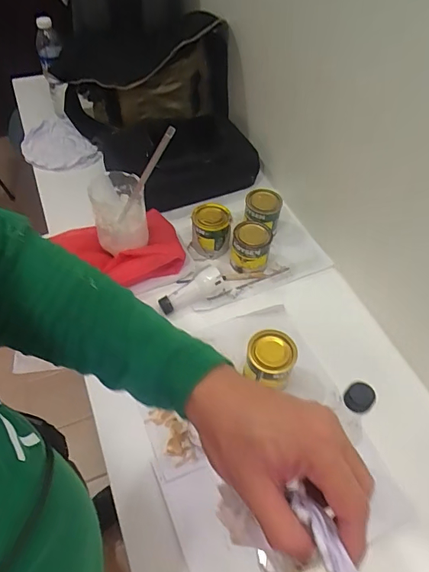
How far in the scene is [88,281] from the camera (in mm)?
368

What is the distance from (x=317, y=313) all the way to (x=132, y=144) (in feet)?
1.825

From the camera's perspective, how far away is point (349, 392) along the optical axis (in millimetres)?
446

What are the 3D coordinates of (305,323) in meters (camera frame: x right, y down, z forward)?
(0.159, 0.066, 0.744)

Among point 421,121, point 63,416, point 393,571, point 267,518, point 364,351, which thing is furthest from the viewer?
point 421,121

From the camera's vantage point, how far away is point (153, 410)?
2.076 ft

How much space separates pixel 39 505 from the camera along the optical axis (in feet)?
0.986

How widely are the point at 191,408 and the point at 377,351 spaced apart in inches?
19.78

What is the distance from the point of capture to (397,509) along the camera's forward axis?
58.0 centimetres

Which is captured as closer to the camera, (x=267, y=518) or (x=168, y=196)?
(x=267, y=518)

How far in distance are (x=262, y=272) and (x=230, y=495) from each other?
1.573ft

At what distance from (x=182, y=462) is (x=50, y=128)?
86.8cm

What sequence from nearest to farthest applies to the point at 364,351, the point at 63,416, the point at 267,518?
1. the point at 267,518
2. the point at 63,416
3. the point at 364,351

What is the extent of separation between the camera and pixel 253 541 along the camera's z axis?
37.0cm

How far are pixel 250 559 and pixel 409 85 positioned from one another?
76.6 cm

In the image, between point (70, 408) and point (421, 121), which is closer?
point (70, 408)

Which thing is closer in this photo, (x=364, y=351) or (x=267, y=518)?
(x=267, y=518)

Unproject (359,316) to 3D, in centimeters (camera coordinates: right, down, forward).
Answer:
(25.4, 5.3, 74.8)

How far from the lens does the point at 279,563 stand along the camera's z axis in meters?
0.364

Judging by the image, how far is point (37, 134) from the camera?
102.4 cm

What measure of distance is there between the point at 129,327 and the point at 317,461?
0.565 ft

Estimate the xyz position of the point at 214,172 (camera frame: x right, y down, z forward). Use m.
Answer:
(-0.001, -0.244, 0.916)

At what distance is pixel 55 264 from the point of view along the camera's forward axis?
14.46 inches
